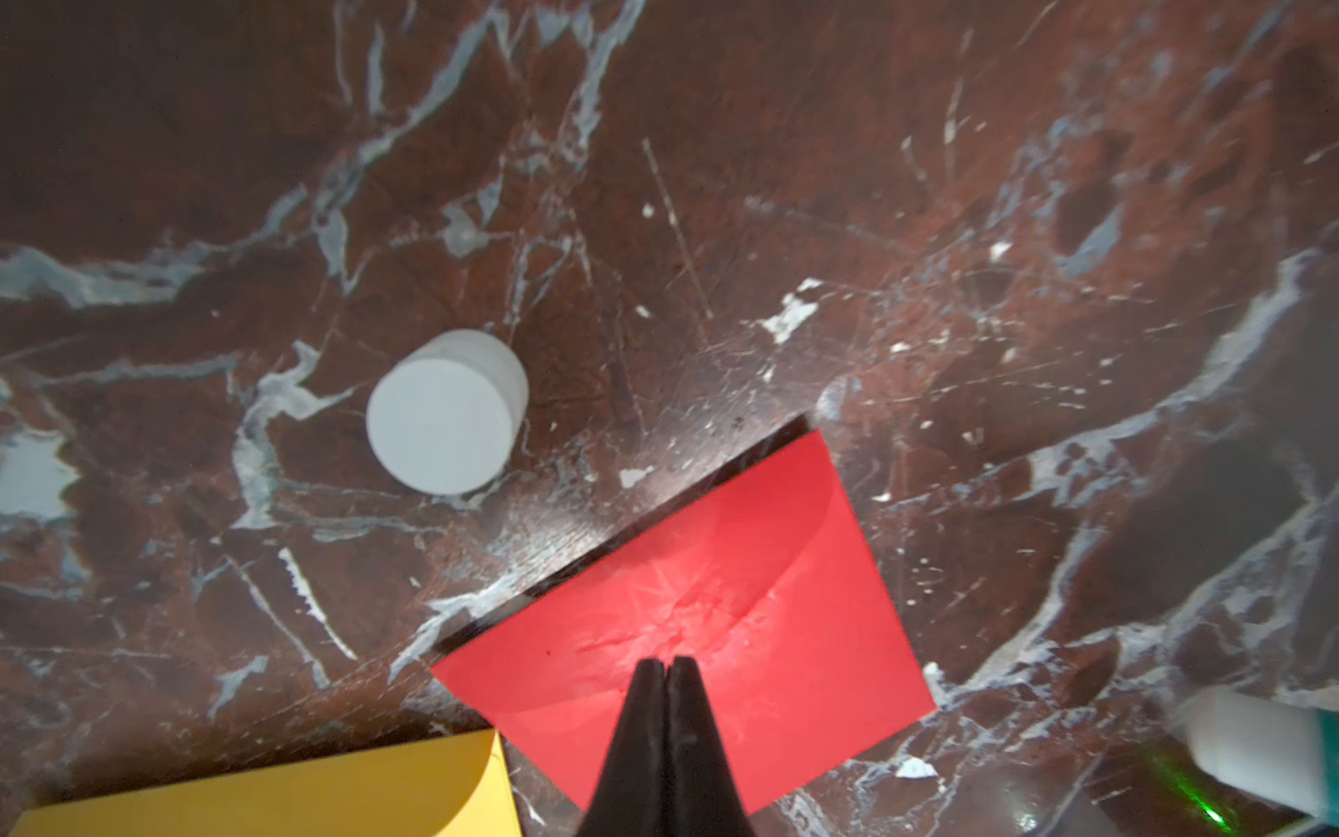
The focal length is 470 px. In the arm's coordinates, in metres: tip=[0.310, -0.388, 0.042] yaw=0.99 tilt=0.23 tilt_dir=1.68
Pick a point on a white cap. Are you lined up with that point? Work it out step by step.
White cap: pixel (448, 402)
Going straight down, the gripper lands at: (648, 594)
Gap right in the picture ≈ -0.036 m
Gap up in the picture ≈ 0.055 m
Picture right, in the arm's axes = (cos(yaw), sin(yaw)) = (cos(0.99), sin(0.99)) = (0.549, 0.836)
Picture up, in the arm's axes = (-sin(yaw), cos(yaw)) = (-0.836, 0.549)
Move = gap right × picture right + gap up × picture up = -0.036 × (0.549, 0.836) + 0.055 × (-0.836, 0.549) = (-0.066, 0.000) m
Target = tip + move = (0.310, -0.388) + (-0.066, 0.000) = (0.244, -0.388) m
Distance to move = √((-0.066)² + 0.000²) = 0.066 m
Lined up (within 0.02 m)? 0.066 ≥ 0.02, so no
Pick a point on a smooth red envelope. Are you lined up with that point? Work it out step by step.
Smooth red envelope: pixel (746, 585)
Going straight down, the gripper lands at: (648, 594)
Gap right in the picture ≈ 0.025 m
Gap up in the picture ≈ 0.000 m
Picture right, in the arm's axes = (cos(yaw), sin(yaw)) = (cos(0.99), sin(0.99)) = (0.549, 0.836)
Picture up, in the arm's axes = (-sin(yaw), cos(yaw)) = (-0.836, 0.549)
Move = gap right × picture right + gap up × picture up = 0.025 × (0.549, 0.836) + 0.000 × (-0.836, 0.549) = (0.014, 0.021) m
Target = tip + move = (0.310, -0.388) + (0.014, 0.021) = (0.324, -0.367) m
Distance to move = √(0.014² + 0.021²) = 0.025 m
Lined up (within 0.02 m)? 0.025 ≥ 0.02, so no
